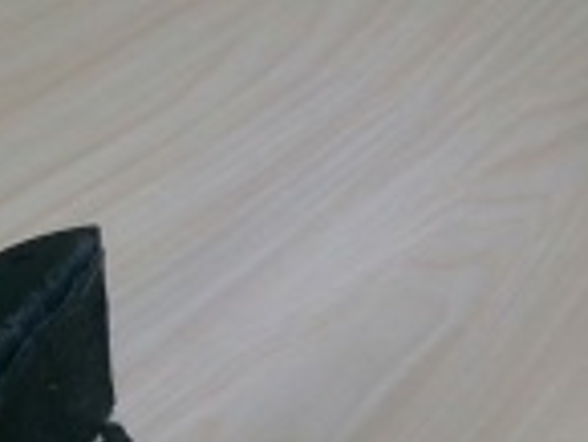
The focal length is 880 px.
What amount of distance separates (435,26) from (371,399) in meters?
0.184

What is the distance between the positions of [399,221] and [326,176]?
33 millimetres

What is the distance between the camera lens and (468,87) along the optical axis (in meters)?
0.374

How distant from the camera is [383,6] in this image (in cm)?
39.7

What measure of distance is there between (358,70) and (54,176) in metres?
0.132

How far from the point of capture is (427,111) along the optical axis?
0.364m

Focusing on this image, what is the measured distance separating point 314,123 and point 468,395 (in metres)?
0.126

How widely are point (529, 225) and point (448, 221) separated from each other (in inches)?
1.26

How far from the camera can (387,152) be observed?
0.349m

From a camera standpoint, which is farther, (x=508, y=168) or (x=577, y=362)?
(x=508, y=168)

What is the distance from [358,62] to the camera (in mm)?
376

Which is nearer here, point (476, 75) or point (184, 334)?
point (184, 334)

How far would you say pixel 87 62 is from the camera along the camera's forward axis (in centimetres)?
36.0

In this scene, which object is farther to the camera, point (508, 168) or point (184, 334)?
point (508, 168)

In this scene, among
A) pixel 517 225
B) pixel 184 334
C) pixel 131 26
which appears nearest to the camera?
pixel 184 334

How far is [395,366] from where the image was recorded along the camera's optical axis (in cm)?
29.6

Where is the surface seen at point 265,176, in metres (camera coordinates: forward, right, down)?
(0.336, -0.010, -0.017)

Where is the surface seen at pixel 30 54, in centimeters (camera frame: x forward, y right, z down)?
(35.9, -10.5, -6.7)

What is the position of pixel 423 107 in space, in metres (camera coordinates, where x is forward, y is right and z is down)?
(0.364, 0.054, -0.047)

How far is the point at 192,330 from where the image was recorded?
0.296 metres

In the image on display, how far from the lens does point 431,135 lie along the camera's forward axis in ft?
1.168

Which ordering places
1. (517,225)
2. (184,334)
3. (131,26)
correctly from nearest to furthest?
(184,334)
(517,225)
(131,26)

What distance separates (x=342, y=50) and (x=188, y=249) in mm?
120
